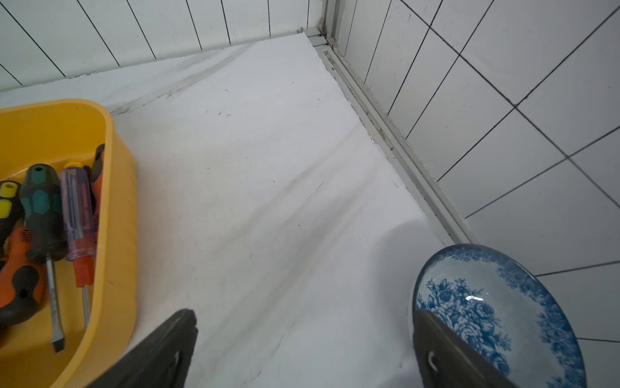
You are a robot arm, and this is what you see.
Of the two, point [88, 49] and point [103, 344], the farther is point [88, 49].
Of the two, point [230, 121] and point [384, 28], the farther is point [384, 28].
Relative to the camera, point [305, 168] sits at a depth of 28 cm.
